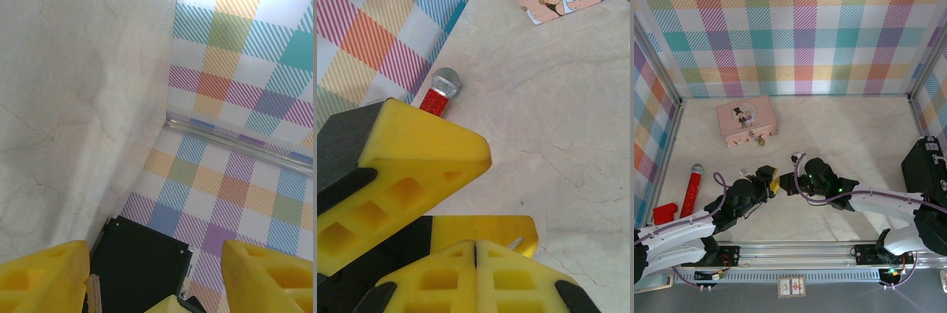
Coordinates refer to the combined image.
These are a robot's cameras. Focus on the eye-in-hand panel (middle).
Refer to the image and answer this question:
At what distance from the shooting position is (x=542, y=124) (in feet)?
0.990

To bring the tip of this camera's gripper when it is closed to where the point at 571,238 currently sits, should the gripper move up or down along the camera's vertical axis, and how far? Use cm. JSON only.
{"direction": "down", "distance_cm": 4.0}

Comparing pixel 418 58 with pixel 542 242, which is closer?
pixel 542 242

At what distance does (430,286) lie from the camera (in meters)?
0.073

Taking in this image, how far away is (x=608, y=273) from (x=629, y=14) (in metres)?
0.266

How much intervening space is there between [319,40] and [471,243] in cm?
57.0

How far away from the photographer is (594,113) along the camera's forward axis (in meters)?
0.263

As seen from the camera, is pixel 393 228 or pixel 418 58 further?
pixel 418 58

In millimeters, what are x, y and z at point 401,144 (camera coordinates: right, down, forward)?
(-19, -3, 69)

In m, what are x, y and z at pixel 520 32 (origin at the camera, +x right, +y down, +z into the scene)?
(0.073, -0.192, 0.396)

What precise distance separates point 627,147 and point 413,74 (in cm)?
52.4

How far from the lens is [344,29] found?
0.513 metres

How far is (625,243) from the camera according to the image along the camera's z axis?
0.670ft

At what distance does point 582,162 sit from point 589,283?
10.9cm

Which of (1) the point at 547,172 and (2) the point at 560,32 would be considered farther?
(2) the point at 560,32

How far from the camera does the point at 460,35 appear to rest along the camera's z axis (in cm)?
52.9

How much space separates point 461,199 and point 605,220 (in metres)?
0.183

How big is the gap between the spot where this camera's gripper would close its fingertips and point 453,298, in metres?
0.035

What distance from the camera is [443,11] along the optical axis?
2.031ft

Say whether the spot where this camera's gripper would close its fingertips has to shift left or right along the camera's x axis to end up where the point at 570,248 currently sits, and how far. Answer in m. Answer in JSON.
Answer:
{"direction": "right", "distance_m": 0.087}

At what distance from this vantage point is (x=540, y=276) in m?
0.066

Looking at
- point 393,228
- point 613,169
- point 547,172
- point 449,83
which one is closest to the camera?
point 393,228

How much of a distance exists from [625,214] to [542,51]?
0.237m

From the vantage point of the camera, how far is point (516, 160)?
1.014 feet

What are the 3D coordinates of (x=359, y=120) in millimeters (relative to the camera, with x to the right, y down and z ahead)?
(-38, -12, 84)

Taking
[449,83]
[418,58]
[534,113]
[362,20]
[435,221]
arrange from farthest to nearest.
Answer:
[418,58]
[362,20]
[449,83]
[534,113]
[435,221]

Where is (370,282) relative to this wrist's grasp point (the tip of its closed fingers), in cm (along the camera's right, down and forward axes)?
(-4.8, 2.3, 2.4)
